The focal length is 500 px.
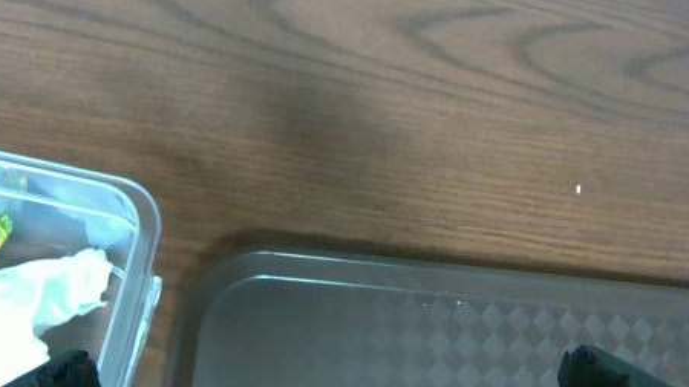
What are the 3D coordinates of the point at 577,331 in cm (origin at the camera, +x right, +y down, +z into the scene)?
(14.7, 8.7, 31.7)

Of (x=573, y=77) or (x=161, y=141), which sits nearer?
(x=161, y=141)

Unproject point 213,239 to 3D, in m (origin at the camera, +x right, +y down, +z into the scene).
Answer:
(-0.077, 0.027, 0.289)

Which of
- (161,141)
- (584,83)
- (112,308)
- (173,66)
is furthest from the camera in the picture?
(584,83)

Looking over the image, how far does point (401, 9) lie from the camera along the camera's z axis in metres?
0.391

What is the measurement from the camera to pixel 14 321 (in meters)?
0.225

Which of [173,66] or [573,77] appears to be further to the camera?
[573,77]

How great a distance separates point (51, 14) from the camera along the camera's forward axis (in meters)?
0.322

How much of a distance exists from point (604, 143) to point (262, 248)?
0.273 metres

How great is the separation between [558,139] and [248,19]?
244 millimetres

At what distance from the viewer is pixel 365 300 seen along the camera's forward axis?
0.958ft

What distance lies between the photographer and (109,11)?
1.089ft

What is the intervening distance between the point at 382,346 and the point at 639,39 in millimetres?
357

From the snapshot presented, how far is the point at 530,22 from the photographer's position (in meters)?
0.416

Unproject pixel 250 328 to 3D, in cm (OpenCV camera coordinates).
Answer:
(-5.2, 7.4, 27.2)

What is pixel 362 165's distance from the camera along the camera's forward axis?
330mm

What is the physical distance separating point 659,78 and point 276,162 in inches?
13.18

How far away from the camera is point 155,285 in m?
0.258

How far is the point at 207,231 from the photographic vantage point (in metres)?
0.290

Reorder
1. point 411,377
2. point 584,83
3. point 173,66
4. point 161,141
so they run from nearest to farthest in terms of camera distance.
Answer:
point 411,377, point 161,141, point 173,66, point 584,83

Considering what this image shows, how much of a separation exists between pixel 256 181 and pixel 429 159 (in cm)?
11.9

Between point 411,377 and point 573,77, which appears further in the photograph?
point 573,77

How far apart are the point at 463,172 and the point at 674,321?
0.171 metres
